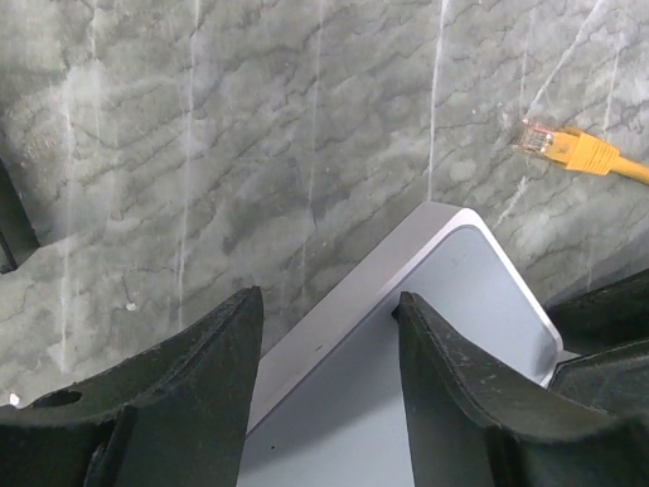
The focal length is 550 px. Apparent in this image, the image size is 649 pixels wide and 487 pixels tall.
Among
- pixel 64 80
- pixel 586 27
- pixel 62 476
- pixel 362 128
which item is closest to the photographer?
pixel 62 476

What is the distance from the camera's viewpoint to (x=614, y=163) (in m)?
0.20

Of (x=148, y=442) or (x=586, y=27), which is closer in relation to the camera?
(x=148, y=442)

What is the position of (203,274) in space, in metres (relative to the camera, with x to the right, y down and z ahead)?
(-0.033, 0.009, 0.153)

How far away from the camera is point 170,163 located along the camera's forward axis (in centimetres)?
14.5

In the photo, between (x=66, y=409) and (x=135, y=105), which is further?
(x=135, y=105)

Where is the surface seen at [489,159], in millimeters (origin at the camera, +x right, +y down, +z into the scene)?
(56, -28, 180)

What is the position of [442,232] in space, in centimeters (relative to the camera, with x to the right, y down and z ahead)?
(3.3, -0.3, 15.2)

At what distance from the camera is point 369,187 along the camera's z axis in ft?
0.55

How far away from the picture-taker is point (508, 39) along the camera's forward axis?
0.573 feet

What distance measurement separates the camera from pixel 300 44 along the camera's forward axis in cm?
15.2

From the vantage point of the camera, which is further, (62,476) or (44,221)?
(44,221)

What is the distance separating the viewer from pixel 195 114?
0.476 feet

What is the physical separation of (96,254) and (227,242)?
34 mm

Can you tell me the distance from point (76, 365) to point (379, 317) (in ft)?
0.27

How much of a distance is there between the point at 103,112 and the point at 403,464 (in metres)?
0.13

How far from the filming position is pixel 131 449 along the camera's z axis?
65 mm

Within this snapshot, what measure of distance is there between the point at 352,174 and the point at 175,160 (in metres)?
0.05

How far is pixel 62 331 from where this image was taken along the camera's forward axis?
143 mm

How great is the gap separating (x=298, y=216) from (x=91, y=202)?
2.17 inches

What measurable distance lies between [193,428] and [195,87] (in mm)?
90

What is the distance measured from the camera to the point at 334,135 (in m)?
0.16

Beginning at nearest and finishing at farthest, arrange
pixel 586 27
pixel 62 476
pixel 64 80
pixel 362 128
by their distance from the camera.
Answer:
pixel 62 476 < pixel 64 80 < pixel 362 128 < pixel 586 27
